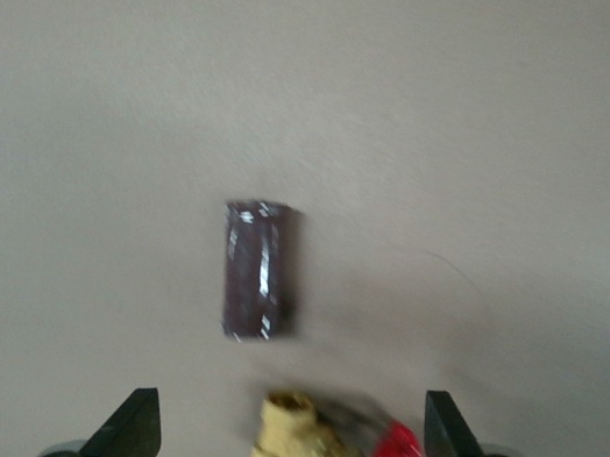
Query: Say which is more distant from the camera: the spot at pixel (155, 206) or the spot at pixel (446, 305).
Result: I'd go with the spot at pixel (155, 206).
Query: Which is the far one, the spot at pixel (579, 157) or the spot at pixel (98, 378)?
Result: That would be the spot at pixel (98, 378).
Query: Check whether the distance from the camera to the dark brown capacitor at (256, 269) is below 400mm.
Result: Yes.
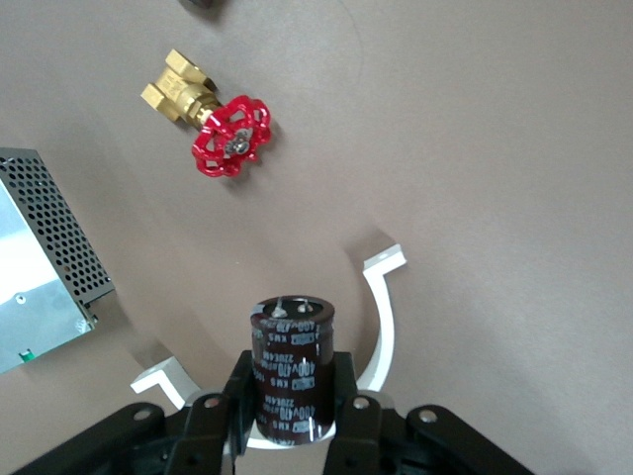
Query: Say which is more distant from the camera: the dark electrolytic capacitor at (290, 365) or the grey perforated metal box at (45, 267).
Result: I'd go with the grey perforated metal box.
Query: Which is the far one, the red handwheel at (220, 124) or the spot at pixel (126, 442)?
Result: That would be the red handwheel at (220, 124).
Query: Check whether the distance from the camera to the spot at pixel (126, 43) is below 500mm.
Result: Yes.
